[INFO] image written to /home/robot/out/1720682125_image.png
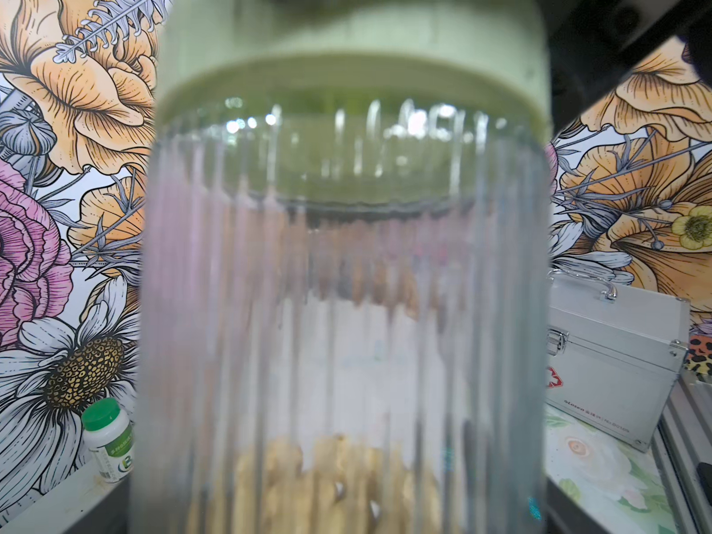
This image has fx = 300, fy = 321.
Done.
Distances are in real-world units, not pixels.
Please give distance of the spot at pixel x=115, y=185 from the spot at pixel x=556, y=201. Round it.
Looks like 76 centimeters.
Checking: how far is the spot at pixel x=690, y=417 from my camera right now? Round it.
Close to 49 centimeters.
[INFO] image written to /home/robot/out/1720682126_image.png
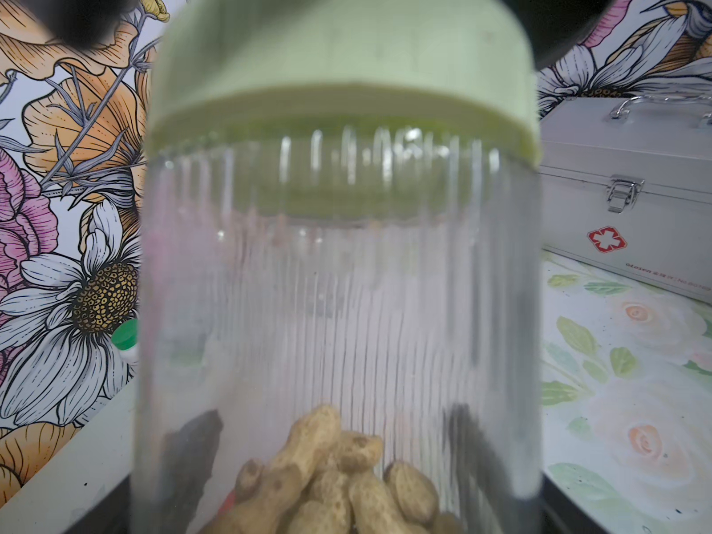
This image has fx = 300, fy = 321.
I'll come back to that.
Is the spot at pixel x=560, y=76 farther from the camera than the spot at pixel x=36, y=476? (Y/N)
Y
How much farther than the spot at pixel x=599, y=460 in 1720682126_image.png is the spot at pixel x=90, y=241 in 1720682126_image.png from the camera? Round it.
The spot at pixel x=90, y=241 in 1720682126_image.png sits 10 centimeters further back.
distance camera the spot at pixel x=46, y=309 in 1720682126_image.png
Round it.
I'd say 37 centimeters.
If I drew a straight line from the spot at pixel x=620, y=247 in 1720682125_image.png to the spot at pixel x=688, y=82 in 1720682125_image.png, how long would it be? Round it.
It comes to 24 centimeters.
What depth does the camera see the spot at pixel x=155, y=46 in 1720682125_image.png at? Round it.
Roughly 45 centimeters.
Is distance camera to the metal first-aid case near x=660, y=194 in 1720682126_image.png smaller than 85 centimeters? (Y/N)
Y
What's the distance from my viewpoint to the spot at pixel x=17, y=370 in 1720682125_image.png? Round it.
The depth is 36 centimeters.
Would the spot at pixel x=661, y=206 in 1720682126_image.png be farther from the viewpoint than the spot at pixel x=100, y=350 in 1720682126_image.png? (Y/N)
N
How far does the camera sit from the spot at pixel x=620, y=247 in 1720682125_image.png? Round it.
The depth is 56 centimeters.
